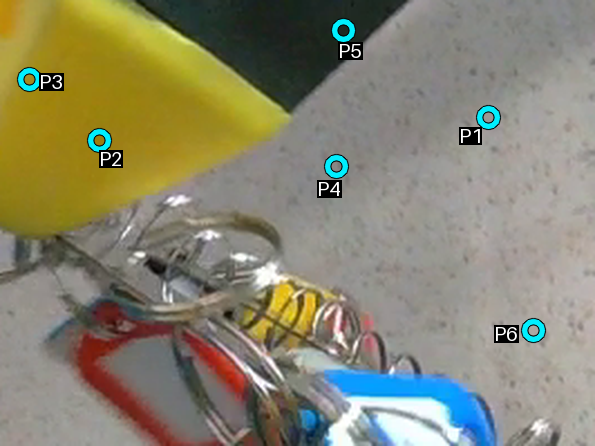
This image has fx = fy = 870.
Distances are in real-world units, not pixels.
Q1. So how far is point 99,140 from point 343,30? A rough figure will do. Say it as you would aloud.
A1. three centimetres

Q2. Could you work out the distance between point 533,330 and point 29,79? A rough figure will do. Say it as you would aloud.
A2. twenty-nine centimetres

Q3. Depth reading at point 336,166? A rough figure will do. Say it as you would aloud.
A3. forty-four centimetres

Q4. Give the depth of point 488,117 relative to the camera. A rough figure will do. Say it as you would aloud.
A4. forty-one centimetres

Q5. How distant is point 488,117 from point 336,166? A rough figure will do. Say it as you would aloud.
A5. eight centimetres

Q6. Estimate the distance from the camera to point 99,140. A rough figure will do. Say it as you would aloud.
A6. ten centimetres

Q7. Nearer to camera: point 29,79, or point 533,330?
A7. point 29,79

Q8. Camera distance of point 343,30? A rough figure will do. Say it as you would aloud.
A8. eleven centimetres

